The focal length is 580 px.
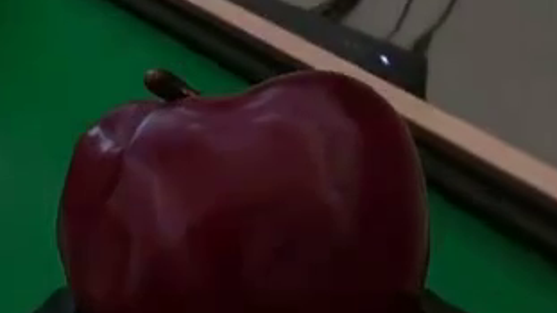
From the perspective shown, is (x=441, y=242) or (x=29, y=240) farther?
(x=29, y=240)

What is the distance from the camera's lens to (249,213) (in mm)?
80

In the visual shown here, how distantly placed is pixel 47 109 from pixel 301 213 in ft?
1.130

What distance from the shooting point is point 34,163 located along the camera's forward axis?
365 mm

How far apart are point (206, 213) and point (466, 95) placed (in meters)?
1.257

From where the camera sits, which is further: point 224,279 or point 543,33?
point 543,33

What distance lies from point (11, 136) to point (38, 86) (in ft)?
0.135

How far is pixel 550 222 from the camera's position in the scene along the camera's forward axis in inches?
10.78

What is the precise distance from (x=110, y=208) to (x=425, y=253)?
0.174 feet

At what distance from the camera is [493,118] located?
123.3 centimetres

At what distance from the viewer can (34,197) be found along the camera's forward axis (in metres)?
0.352

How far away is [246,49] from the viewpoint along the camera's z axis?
35.9 cm

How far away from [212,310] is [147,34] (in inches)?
13.45

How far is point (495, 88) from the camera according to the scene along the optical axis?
4.152 ft

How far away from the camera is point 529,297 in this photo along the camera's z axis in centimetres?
27.0

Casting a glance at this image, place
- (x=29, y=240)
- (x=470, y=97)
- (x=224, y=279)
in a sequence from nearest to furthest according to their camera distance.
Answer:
(x=224, y=279), (x=29, y=240), (x=470, y=97)

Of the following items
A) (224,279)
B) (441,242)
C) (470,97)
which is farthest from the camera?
(470,97)

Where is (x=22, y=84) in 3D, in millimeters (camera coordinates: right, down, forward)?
(-183, -52, 400)

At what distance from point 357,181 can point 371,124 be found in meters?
0.010

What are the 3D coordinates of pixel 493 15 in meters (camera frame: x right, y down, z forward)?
(0.448, -0.296, 1.351)

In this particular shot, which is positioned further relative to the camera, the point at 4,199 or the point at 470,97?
the point at 470,97

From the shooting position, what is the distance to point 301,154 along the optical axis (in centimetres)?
8.5

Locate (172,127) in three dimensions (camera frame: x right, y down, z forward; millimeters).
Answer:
(-16, -4, 88)
